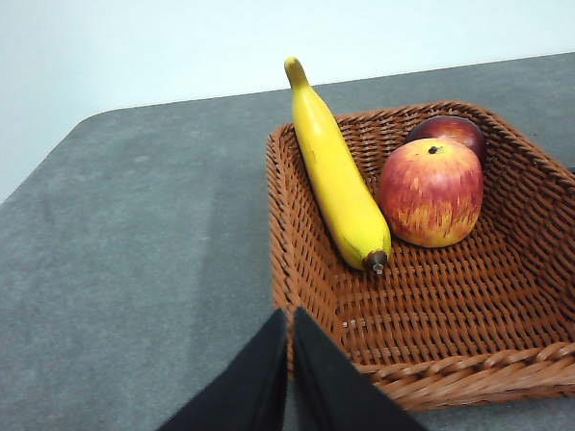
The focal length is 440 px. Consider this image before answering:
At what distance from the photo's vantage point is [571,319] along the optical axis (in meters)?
0.245

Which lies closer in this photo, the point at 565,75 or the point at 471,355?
the point at 471,355

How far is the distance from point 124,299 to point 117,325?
25mm

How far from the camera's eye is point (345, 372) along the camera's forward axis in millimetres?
85

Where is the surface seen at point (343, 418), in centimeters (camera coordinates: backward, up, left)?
(-7.1, -3.3, -0.9)

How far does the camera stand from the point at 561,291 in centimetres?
25.6

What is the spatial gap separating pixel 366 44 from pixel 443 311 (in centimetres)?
51.8

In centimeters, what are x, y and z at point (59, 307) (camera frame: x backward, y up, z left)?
(-31.5, -6.6, 16.3)

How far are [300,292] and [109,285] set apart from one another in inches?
7.07

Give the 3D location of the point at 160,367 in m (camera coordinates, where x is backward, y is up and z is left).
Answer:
(-0.261, -0.090, 0.075)

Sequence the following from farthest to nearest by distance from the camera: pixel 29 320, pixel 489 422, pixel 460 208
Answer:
pixel 29 320 > pixel 460 208 > pixel 489 422

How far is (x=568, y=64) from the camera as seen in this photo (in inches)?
25.48

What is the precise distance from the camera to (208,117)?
637 millimetres

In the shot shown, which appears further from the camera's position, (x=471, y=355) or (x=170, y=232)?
(x=170, y=232)

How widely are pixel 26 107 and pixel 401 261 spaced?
2.165 ft

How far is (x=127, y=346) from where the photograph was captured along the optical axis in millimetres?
277

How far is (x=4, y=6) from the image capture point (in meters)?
0.625

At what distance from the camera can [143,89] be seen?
69.0 cm

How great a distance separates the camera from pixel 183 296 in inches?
12.21

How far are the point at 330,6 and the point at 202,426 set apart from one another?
0.667 meters

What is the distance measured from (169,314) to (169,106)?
19.13 inches

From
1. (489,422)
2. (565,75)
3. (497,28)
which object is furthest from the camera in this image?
(497,28)

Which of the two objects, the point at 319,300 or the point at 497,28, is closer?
the point at 319,300
